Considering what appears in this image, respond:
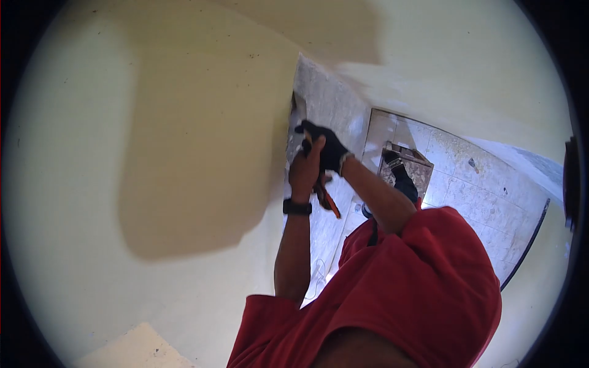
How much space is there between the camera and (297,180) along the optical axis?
387 millimetres

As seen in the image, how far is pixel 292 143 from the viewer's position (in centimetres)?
49.5

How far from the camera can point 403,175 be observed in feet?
3.337

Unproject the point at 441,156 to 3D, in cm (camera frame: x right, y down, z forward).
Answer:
(153.5, -29.0, 145.3)

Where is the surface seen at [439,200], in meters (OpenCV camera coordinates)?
(1.584, 0.174, 1.545)

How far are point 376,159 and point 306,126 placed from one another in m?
1.698

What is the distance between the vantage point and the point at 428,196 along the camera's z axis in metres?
1.639

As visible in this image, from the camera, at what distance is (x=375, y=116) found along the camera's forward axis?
5.458ft

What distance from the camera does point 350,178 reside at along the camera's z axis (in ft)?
1.273

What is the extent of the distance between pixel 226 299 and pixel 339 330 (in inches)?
17.58

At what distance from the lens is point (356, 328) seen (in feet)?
0.479

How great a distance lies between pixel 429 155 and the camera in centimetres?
152.8

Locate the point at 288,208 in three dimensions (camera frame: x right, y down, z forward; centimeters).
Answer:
(-0.5, 5.1, 39.1)

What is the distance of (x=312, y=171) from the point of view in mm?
384

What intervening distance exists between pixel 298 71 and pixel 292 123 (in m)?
0.140
